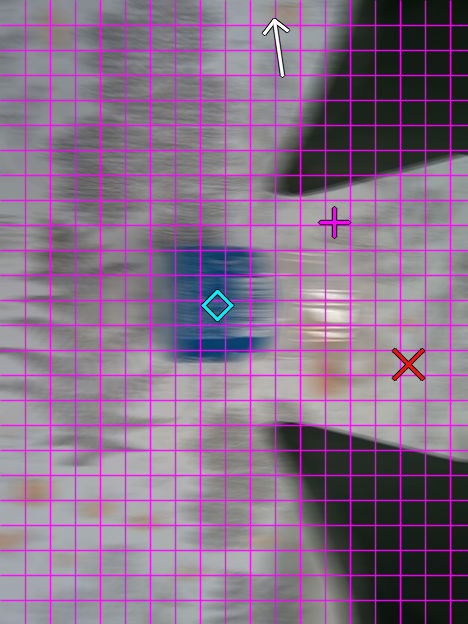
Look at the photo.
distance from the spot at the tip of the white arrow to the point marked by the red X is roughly 10.0 inches
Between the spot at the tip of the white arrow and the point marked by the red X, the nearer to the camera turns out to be the spot at the tip of the white arrow.
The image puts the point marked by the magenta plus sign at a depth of 10.5 inches.
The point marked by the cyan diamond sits 7.6 inches from the camera.
